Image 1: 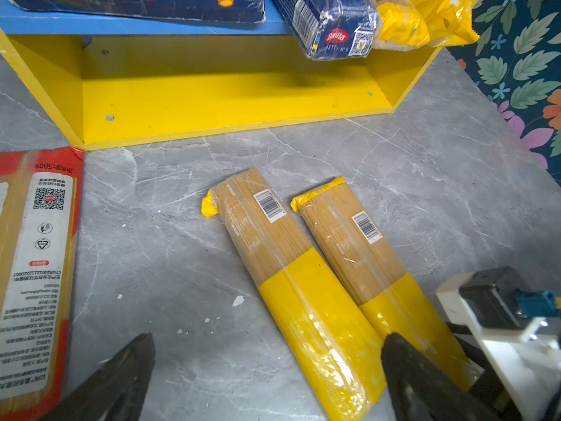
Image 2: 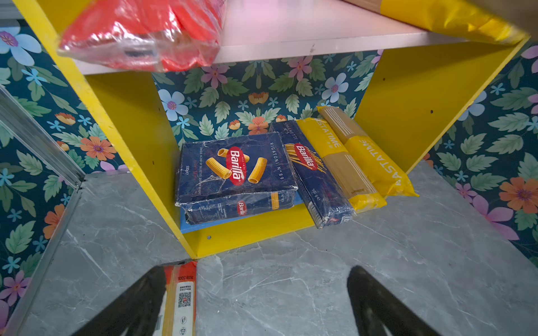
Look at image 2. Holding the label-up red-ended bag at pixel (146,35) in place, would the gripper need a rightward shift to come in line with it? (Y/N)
N.
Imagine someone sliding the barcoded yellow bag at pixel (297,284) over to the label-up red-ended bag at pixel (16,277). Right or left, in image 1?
left
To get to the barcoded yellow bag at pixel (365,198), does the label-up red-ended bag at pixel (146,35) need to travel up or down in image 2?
down
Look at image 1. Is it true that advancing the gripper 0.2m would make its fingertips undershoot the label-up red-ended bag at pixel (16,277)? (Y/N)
N.
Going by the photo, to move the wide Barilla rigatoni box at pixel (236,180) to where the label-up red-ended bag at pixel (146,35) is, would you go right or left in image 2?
left
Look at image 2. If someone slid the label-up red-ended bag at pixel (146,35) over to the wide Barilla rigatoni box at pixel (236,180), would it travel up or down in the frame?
down
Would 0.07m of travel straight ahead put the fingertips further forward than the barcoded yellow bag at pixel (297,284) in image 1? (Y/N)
N.
